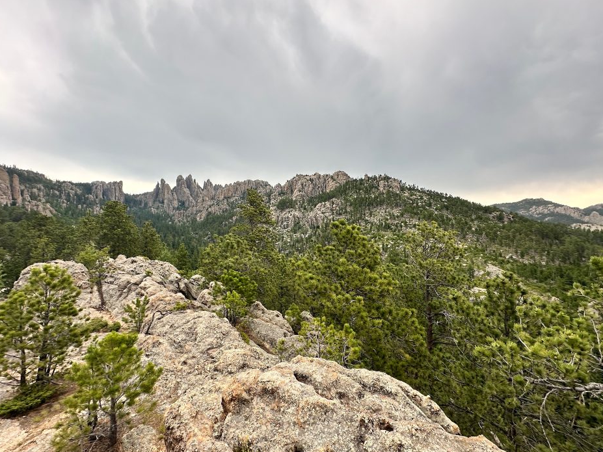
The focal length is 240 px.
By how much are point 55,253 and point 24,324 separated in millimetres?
52051

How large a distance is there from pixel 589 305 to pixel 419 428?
7.69 metres

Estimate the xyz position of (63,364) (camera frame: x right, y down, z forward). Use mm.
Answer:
(-13070, 7652, 14127)

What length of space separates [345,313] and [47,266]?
1509 centimetres

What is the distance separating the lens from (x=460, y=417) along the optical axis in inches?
486

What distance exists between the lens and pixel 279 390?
7.38m

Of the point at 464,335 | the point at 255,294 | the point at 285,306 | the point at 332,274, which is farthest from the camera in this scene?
the point at 285,306

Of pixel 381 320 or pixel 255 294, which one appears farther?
pixel 255 294

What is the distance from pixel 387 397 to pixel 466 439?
6.86 ft

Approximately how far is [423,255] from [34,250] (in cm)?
6009

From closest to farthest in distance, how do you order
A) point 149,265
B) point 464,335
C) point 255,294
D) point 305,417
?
point 305,417, point 464,335, point 255,294, point 149,265

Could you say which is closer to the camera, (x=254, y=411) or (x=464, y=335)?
(x=254, y=411)

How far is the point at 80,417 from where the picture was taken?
781 centimetres

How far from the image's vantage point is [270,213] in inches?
1474

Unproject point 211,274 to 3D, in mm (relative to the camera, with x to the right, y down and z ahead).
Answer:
(-11125, 6155, 31012)

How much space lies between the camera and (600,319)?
824 centimetres

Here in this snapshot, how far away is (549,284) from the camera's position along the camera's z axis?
56.3 meters

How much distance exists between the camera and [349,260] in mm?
15894

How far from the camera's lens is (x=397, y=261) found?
6507cm

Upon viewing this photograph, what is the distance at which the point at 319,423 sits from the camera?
6347mm

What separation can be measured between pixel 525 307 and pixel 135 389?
14928 millimetres

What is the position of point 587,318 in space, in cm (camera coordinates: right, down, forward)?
(998, 324, 825)

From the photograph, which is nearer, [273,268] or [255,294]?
[255,294]
